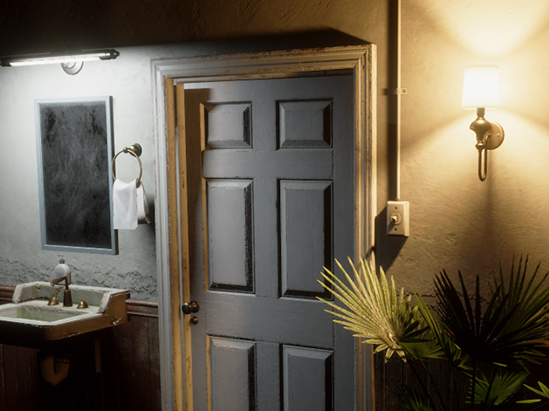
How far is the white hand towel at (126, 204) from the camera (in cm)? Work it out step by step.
Opposite edges: (128, 181), (130, 230)
True span: about 21.7 cm
Apparent span = sqrt((130 - 128)^2 + (230 - 181)^2) = 49 px
Focal length: about 790 px
Distance = focal length * true span / apparent span = 790 * 21.7 / 49 = 349.9 cm
